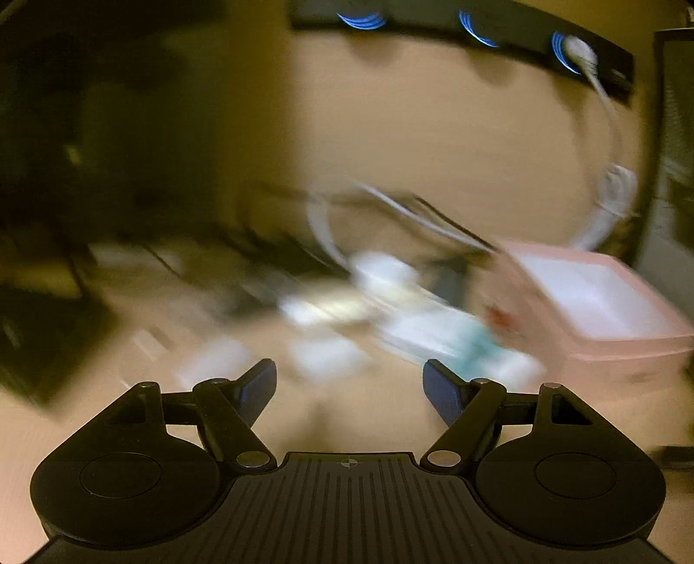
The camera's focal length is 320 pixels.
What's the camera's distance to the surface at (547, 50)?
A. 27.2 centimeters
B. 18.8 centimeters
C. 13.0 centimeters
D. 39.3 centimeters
A
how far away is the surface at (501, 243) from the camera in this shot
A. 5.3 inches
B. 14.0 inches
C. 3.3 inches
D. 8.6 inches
B
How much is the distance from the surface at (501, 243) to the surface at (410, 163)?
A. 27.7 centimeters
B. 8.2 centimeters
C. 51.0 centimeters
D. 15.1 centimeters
D
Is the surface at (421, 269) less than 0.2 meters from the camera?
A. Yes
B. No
B
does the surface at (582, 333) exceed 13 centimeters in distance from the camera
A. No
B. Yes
B
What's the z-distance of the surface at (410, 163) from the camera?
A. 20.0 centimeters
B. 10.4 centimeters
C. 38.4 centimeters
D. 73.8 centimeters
C
